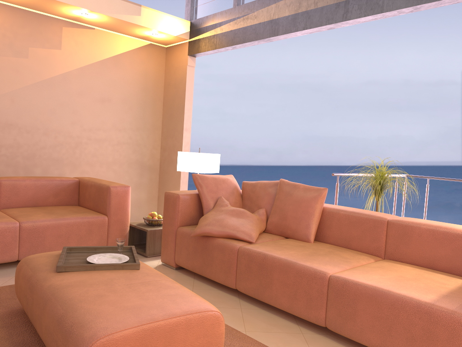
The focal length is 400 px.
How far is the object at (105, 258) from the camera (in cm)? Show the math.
Opposite edges: (86, 259), (129, 257)
Real size ~ 25.0 cm
Size in the image = sqrt((129 - 86)**2 + (259 - 257)**2) = 43 px
Distance = focal length * real size / size in the image = 400 * 25.0 / 43 = 232.6 cm
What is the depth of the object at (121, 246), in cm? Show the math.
Opposite edges: (124, 238), (119, 253)
Real size ~ 9.5 cm
Size in the image = sqrt((124 - 119)**2 + (253 - 238)**2) = 16 px
Distance = focal length * real size / size in the image = 400 * 9.5 / 16 = 237.5 cm
